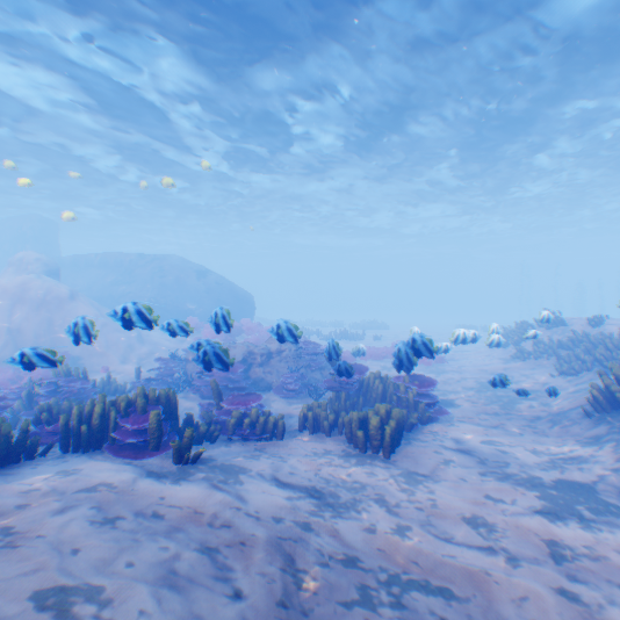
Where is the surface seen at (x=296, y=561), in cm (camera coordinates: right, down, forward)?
(-12, 230, 348)

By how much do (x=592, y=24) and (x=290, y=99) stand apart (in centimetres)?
1196

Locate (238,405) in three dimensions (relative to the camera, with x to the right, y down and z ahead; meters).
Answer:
(-1.52, 2.02, 7.92)

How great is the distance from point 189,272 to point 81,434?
73.7ft

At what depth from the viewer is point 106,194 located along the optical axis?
33.8 m

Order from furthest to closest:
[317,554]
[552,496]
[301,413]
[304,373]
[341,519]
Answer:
[304,373]
[301,413]
[552,496]
[341,519]
[317,554]

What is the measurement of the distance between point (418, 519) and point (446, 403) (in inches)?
244

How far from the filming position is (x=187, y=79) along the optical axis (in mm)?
16135

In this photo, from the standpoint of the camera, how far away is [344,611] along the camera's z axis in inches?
119

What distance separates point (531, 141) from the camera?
22.7m

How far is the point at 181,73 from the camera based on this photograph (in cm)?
1571

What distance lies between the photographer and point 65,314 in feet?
52.3

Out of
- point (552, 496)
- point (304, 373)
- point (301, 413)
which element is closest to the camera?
point (552, 496)

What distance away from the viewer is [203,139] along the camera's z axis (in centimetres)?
2231

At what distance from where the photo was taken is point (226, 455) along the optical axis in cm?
640

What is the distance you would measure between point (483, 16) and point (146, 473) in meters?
16.6

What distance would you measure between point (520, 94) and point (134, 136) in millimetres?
20951

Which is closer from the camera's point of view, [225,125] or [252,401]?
[252,401]

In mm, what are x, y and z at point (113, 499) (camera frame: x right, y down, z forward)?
(-2073, 1992, 3944)

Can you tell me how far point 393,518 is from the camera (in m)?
4.92

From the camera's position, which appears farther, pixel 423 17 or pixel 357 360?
pixel 357 360

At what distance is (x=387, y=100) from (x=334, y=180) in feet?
40.1

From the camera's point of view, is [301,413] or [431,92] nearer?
[301,413]
